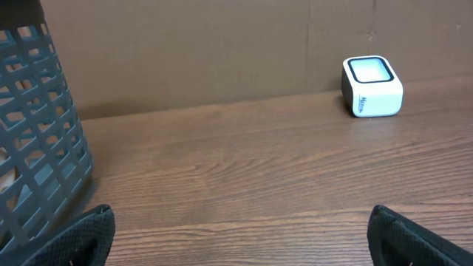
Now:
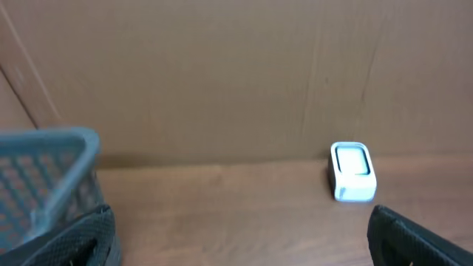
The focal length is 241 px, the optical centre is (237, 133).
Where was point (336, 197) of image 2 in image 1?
[355, 113]
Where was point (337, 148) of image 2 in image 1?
[350, 61]
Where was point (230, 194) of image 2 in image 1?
[230, 123]
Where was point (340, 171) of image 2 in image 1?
[357, 81]
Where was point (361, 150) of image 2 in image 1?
[379, 60]
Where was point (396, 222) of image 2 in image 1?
on the gripper
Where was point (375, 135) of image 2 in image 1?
[393, 55]
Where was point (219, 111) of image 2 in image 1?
[213, 35]
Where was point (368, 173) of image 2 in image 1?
[391, 79]
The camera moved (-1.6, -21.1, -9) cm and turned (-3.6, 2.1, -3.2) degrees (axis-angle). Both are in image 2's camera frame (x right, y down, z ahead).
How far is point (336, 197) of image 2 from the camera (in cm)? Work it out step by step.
Same point in image 1: (355, 113)
Lens distortion: small
With the camera's turn undone = (355, 113) rotated by (3.6, -2.1, 3.2) degrees = (346, 104)
Shift in y = 104 - 197 = -93 px
Pixels from centre = 104 - 133 = -29 px
Depth = (focal length * move down - pixels from centre * move ahead) / shift = (241 * (-21.1) - (-29) * (-9)) / (-93) = (-5085.1 - 261) / (-93) = -5346.1 / (-93) = 57.5 cm
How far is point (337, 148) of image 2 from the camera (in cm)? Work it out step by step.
Same point in image 1: (350, 61)
Lens distortion: small
With the camera's turn undone = (350, 61) rotated by (3.6, -2.1, 3.2) degrees = (346, 52)
Shift in y = 52 - 148 = -96 px
Pixels from centre = 52 - 133 = -81 px
Depth = (focal length * move down - pixels from centre * move ahead) / shift = (241 * (-21.1) - (-81) * (-9)) / (-96) = (-5085.1 - 729) / (-96) = -5814.1 / (-96) = 60.6 cm
